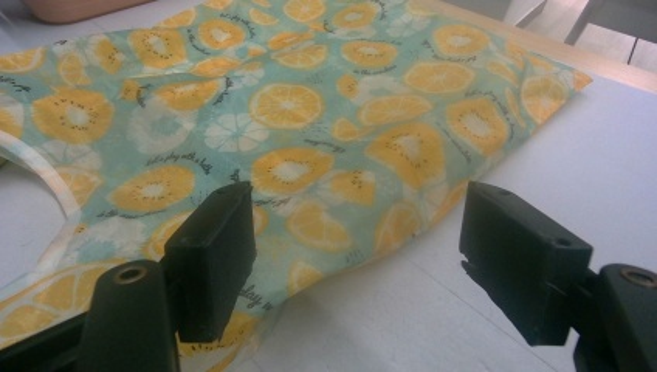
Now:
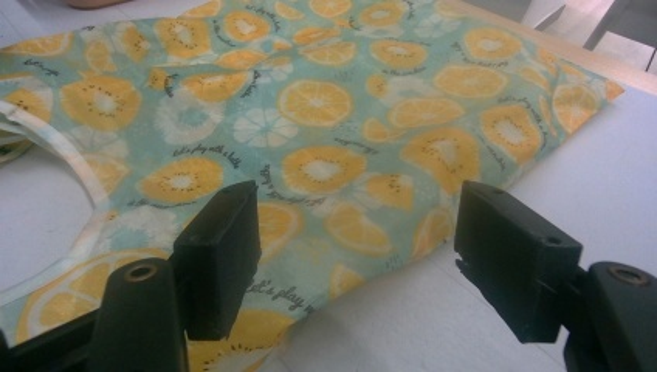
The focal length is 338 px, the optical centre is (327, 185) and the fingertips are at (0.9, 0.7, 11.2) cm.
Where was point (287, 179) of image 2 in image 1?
[256, 181]
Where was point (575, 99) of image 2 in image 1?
[544, 91]
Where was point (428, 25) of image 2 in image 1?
[399, 25]
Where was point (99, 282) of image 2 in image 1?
[64, 294]
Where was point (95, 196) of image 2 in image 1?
[67, 208]
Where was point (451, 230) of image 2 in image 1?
[420, 224]
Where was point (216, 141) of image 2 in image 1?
[188, 149]
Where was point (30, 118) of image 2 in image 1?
[2, 135]
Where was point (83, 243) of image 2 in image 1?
[49, 257]
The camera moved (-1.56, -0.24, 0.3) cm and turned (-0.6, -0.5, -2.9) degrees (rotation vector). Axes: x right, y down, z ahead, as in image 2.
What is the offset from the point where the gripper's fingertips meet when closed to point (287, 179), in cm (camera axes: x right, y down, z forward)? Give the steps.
Same point in image 1: (256, 181)
Lens distortion: small
Corrected for the turn = (256, 181) rotated by (0.6, 0.5, 2.9) degrees = (259, 174)
Parallax in x = 259 - 287 = -28 px
Pixels from centre = 259 - 327 = -68 px
Depth = (focal length * move right - pixels from centre * move ahead) / parallax = (338 * (-1.56) - (-68) * 0.3) / (-28) = (-527.28 - (-20.4)) / (-28) = -506.88 / (-28) = 18.1 cm
Right of the camera = (x - centre x) * depth / focal length = (287 - 327) * 18.1 / 338 = -2.1 cm
Down from the camera = (y - centre y) * depth / focal length = (179 - 185) * 18.1 / 338 = -0.3 cm
From the fingertips = (right, down, depth) - fingertips = (-2.1, -0.3, 18.1) - (0.9, 0.7, 11.2) = (-3.0, -1.0, 6.9) cm
Is that point where the fingertips would close? no
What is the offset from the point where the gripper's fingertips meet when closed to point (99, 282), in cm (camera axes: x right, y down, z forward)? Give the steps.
Same point in image 1: (64, 294)
Lens distortion: small
Corrected for the turn = (64, 294) rotated by (0.6, 0.5, 2.9) degrees = (64, 276)
Parallax in x = 64 - 99 = -35 px
Pixels from centre = 64 - 327 = -263 px
Depth = (focal length * move right - pixels from centre * move ahead) / parallax = (338 * (-1.56) - (-263) * 0.3) / (-35) = (-527.28 - (-78.9)) / (-35) = -448.38 / (-35) = 12.8 cm
Right of the camera = (x - centre x) * depth / focal length = (99 - 327) * 12.8 / 338 = -8.6 cm
Down from the camera = (y - centre y) * depth / focal length = (282 - 185) * 12.8 / 338 = 3.7 cm
From the fingertips = (right, down, depth) - fingertips = (-8.6, 3.7, 12.8) - (0.9, 0.7, 11.2) = (-9.5, 3.0, 1.6) cm
Is that point where the fingertips would close? no
